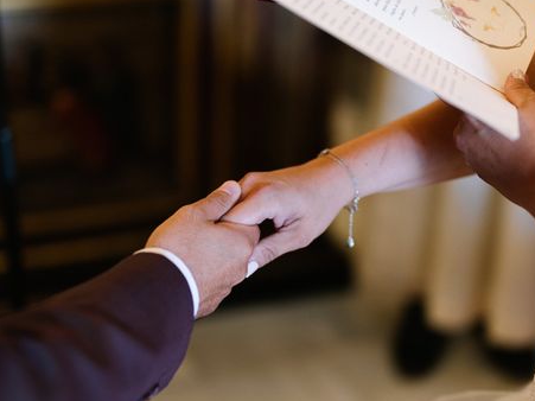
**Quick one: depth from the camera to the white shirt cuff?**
39.5 inches

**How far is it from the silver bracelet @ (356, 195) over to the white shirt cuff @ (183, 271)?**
8.2 inches

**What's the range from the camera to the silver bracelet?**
45.7 inches

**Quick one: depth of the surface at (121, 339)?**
37.1 inches

